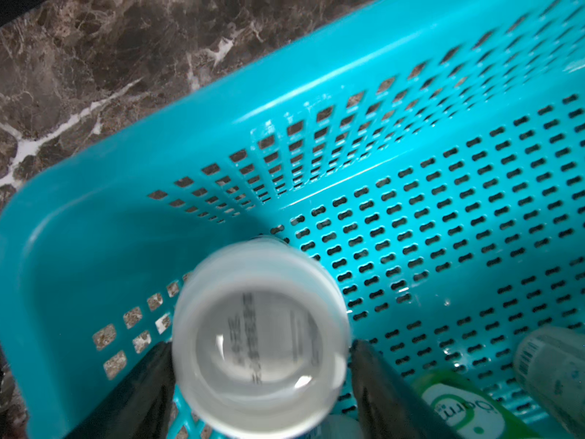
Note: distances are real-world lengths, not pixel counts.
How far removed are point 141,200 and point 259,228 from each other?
89mm

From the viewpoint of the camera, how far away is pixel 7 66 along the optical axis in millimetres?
153

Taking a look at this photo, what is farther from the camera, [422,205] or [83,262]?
[422,205]

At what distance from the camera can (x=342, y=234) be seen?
166 mm

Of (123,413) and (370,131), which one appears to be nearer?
(123,413)

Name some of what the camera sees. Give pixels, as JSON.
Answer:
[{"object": "yogurt cup", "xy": [260, 334]}]

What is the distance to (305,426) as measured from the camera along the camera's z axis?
87 millimetres

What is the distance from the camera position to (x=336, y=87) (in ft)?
0.23

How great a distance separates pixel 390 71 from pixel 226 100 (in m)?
0.05

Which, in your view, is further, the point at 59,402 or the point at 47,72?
the point at 47,72

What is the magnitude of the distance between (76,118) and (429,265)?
10.23 inches

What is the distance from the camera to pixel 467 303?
173 millimetres

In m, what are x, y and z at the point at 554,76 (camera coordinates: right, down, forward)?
(0.151, -0.078, 0.161)

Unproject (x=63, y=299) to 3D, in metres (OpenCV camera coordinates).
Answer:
(-0.076, 0.025, 0.073)

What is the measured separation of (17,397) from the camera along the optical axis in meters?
0.17

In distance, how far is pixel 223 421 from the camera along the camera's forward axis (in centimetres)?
8.5

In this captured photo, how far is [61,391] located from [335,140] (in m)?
0.12

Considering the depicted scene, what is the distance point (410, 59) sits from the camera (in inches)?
2.94
